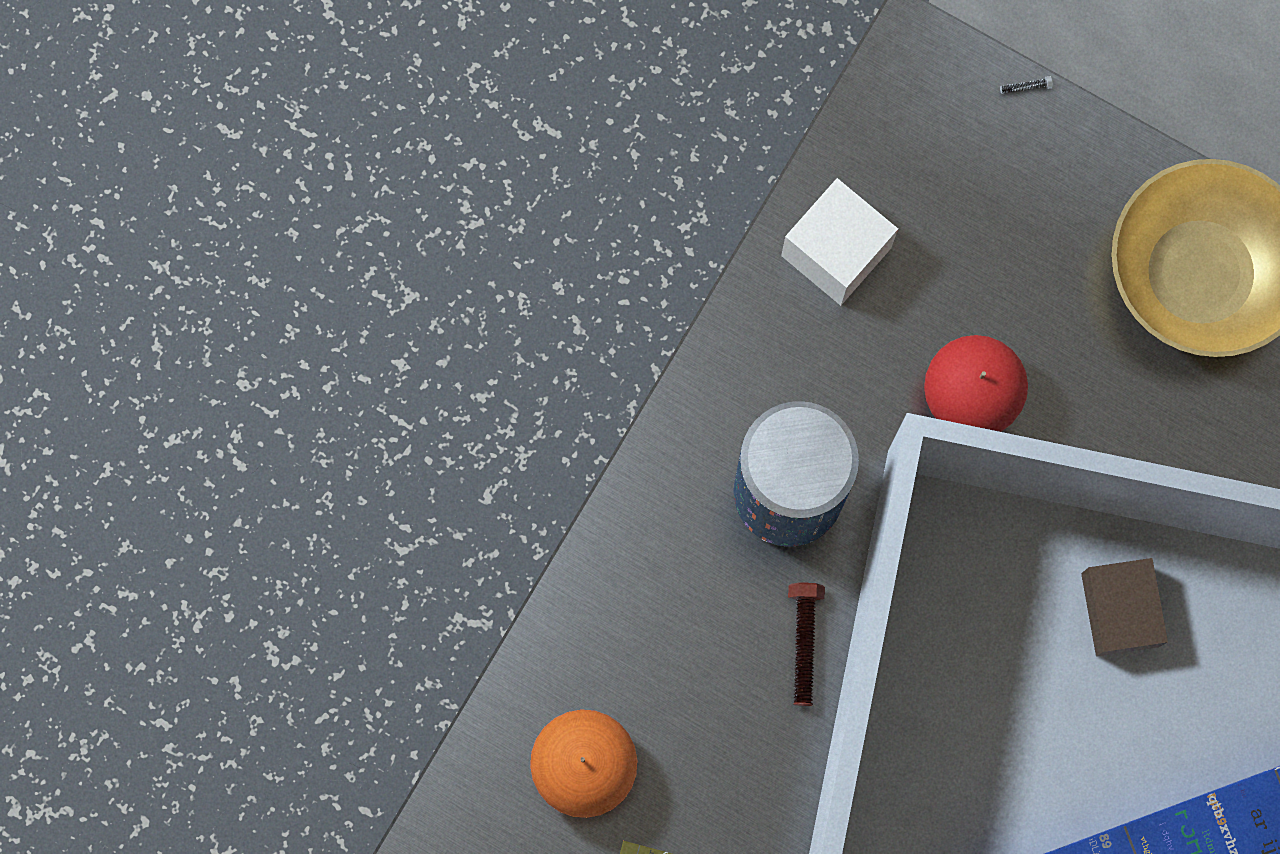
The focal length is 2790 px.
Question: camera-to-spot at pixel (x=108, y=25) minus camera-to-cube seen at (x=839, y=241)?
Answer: About 2.6 feet further away.

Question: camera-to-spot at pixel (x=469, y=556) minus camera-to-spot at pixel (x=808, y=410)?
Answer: About 2.6 feet further away.

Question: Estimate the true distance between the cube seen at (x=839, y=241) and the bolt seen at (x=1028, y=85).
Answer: Just about 0.6 feet.

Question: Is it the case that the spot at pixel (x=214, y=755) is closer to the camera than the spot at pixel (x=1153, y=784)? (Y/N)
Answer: N

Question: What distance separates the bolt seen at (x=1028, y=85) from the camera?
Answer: Maybe 5.6 feet.

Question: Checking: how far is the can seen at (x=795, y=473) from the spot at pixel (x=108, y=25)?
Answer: roughly 3.6 feet

